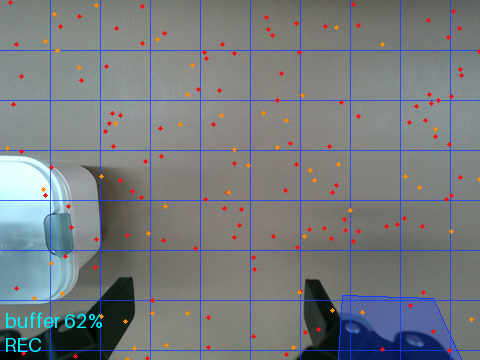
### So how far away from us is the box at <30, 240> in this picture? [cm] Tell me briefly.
In camera coordinates, the box at <30, 240> has a depth of 43.0 cm.

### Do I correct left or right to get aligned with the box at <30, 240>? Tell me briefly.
Compared with the jaws, the box at <30, 240> is off to the left.

